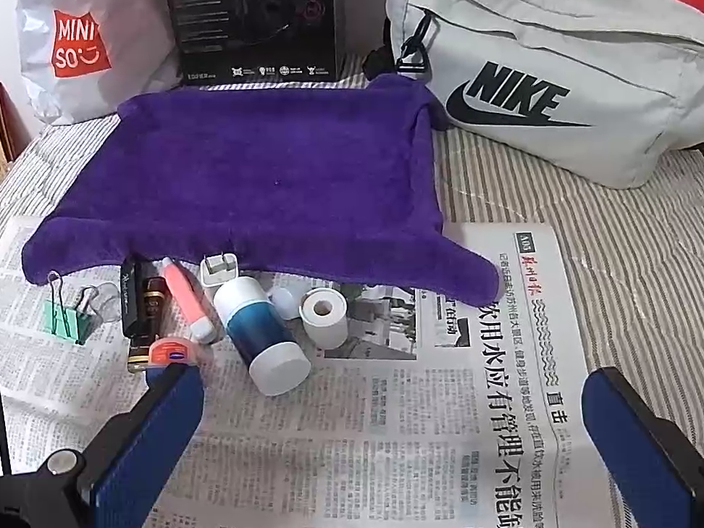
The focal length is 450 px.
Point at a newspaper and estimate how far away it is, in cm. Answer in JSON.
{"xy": [410, 514], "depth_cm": 21.1}
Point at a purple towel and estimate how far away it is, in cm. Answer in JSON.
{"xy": [301, 181], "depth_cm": 39.0}
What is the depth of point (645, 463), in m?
0.07
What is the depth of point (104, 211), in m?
0.34
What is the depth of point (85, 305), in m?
0.30
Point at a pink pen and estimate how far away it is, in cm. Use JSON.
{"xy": [172, 272], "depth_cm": 31.0}
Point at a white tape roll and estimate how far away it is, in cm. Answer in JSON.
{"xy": [325, 308], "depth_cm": 28.2}
